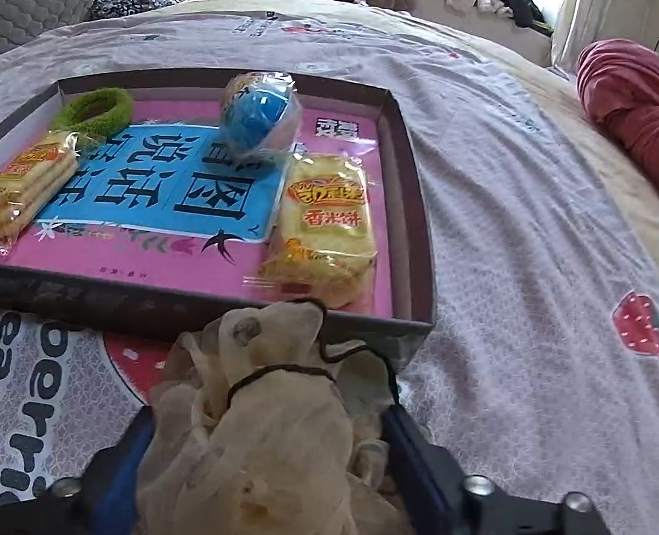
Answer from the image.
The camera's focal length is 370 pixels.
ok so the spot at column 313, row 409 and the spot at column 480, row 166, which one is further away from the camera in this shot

the spot at column 480, row 166

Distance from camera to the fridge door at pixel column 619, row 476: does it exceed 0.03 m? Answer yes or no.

no fridge door visible

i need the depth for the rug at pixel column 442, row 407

rug not visible

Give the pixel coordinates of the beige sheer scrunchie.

column 271, row 465

